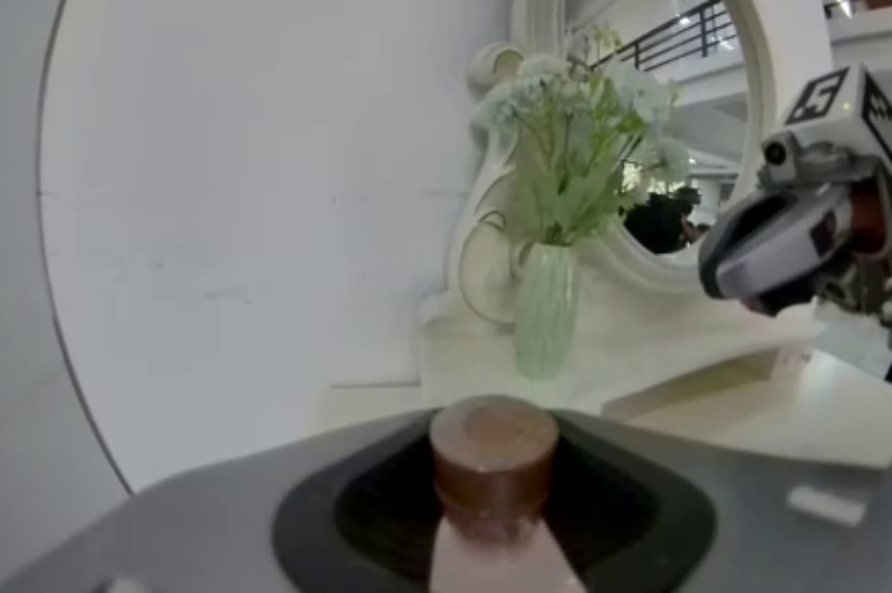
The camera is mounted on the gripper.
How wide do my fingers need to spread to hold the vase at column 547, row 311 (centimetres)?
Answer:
~5.4 cm
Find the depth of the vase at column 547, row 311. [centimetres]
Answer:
~26.6 cm
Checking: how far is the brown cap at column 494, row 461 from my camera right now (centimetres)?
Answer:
~7.6 cm
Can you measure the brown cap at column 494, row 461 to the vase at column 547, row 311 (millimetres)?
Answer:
~199 mm
